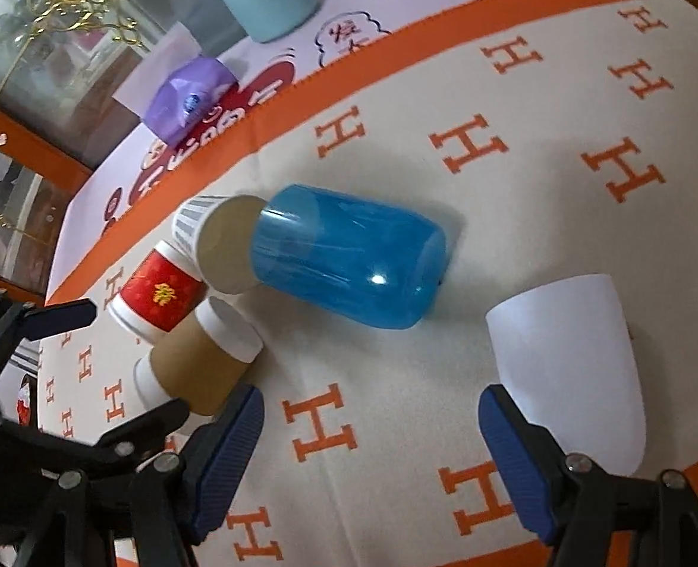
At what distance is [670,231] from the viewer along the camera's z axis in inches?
6.06

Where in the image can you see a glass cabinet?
(13, 21)

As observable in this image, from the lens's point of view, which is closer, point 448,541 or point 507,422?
point 507,422

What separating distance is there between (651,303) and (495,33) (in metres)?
0.275

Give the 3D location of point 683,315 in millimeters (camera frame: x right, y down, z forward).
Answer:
(186, 17, 138)

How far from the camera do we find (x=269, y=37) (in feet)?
1.423

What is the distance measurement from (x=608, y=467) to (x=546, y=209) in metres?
0.153

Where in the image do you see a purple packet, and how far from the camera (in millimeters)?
(189, 91), 401 millimeters

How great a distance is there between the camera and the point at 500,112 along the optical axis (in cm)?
23.4

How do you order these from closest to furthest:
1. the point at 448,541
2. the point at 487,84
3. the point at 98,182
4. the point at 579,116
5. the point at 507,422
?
1. the point at 507,422
2. the point at 448,541
3. the point at 579,116
4. the point at 487,84
5. the point at 98,182

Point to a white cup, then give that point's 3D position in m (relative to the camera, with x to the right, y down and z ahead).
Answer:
[572,359], at (0.088, 0.030, 0.122)

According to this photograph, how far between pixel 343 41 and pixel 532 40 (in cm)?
21.6

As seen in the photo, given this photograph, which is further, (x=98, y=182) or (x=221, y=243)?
(x=98, y=182)

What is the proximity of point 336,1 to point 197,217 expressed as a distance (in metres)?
0.420

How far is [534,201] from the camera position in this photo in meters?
0.203

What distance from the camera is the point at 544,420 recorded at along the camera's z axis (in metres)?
0.124

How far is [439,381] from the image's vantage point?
0.195m

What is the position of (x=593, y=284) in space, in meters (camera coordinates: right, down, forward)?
(0.101, 0.000, 0.126)

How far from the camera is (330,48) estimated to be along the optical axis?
0.364 metres

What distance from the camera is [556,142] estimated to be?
207 millimetres
